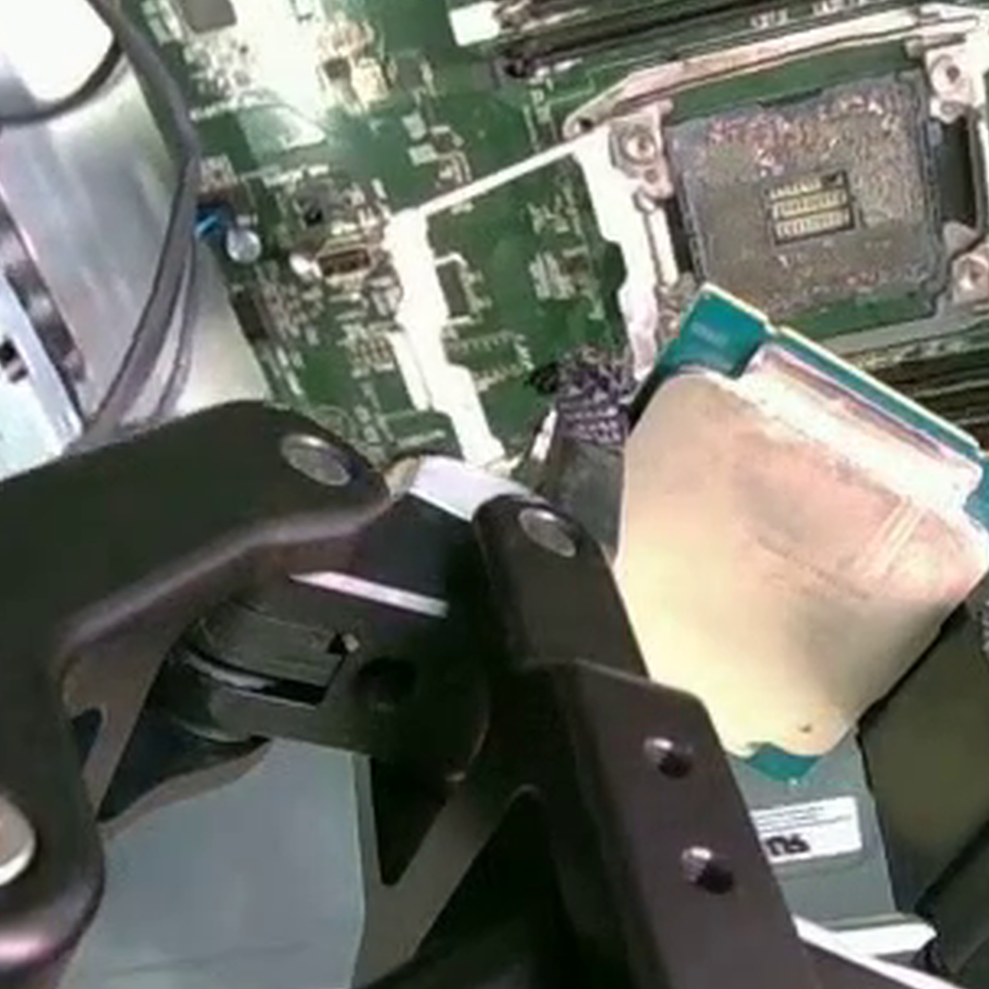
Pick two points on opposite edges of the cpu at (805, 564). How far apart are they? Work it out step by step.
Physical size ≈ 4.2 cm
Edges: (622, 450), (928, 642)
Size in the image = √((928 − 622)² + (642 − 450)²) = 361 px
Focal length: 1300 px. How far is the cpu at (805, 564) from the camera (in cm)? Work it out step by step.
Depth = focal length × physical size / size in the image = 1300 × 4.2 / 361 = 15.1 cm
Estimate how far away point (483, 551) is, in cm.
10.7
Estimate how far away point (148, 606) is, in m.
0.082
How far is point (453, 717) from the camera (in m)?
0.108
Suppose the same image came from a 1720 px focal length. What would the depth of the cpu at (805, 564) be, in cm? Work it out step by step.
Depth = focal length × physical size / size in the image = 1720 × 4.2 / 361 = 20.0 cm
